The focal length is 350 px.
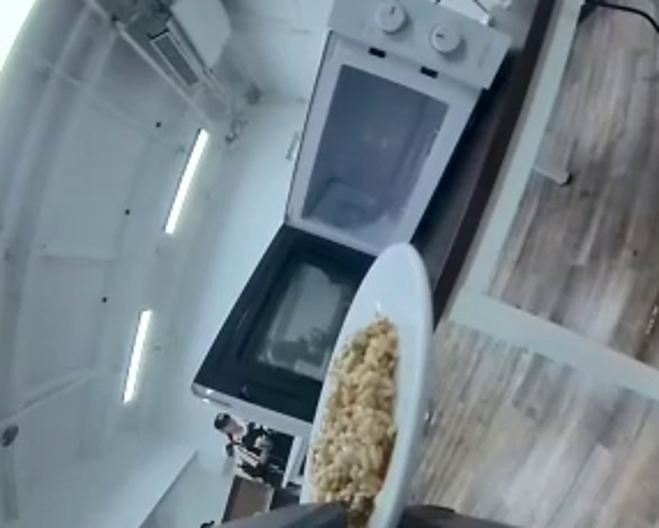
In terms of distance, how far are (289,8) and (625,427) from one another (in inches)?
154.82

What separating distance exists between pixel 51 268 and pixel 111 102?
1.689 meters

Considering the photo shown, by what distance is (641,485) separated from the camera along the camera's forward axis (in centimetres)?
53.9

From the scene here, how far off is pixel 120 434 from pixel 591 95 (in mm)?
6310

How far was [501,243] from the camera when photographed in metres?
0.441

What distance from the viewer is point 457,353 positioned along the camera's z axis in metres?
2.021

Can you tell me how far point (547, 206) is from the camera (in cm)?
157.7

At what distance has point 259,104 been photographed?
4906 mm

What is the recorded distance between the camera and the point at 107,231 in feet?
12.166

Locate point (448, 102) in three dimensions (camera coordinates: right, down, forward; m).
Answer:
(0.172, -0.246, 0.493)

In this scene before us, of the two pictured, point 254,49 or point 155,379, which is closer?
point 254,49

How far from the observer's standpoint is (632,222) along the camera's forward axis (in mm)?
956

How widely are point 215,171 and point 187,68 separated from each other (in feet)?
5.532

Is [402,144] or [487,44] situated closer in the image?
[487,44]

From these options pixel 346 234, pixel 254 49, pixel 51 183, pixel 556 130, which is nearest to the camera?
pixel 346 234

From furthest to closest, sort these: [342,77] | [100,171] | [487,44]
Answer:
[100,171] → [342,77] → [487,44]

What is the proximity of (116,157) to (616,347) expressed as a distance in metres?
4.318

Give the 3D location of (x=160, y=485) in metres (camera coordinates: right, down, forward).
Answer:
(-2.377, 2.889, 3.899)

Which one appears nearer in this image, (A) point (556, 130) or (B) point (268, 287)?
(B) point (268, 287)

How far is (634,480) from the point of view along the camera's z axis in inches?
22.27

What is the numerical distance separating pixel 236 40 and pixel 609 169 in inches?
164.26

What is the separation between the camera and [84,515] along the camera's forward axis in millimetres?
3076

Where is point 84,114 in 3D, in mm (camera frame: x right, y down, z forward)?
(-2197, -1409, 2790)
